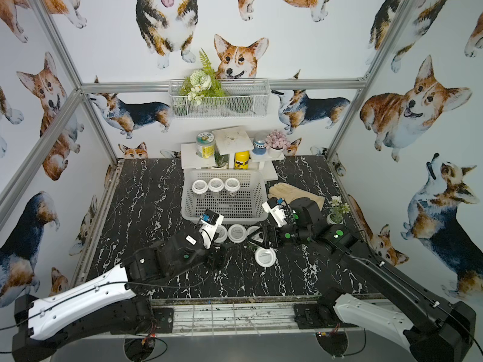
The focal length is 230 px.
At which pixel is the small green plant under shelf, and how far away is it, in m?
(221, 160), 1.121 m
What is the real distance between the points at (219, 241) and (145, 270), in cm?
43.6
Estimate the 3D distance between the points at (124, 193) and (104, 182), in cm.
15.9
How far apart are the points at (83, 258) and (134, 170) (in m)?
0.467
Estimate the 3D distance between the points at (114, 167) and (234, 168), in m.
0.668
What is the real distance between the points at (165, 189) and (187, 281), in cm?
45.1
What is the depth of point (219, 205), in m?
1.042
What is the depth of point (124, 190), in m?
1.111
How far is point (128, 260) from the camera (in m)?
0.482
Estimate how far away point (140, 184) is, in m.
1.135
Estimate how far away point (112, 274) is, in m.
0.463
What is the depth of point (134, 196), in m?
1.086
